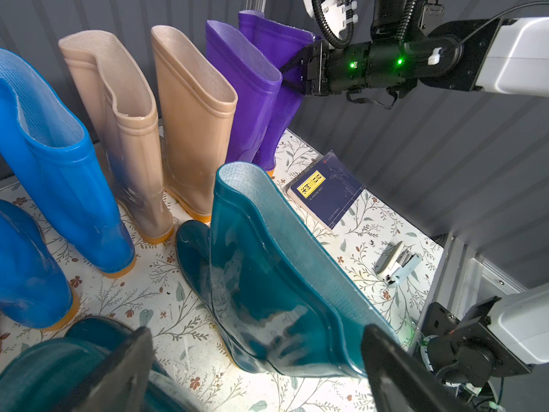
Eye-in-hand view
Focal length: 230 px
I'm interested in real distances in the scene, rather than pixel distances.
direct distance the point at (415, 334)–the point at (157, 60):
0.59 m.
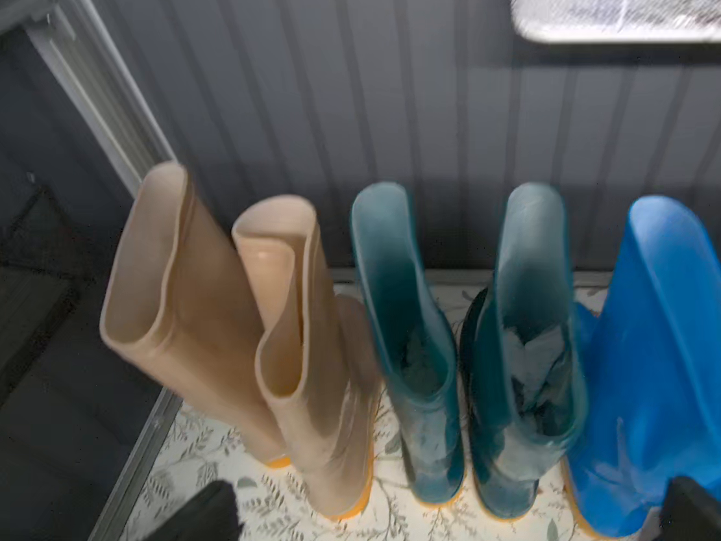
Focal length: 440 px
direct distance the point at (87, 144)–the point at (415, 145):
0.35 m.
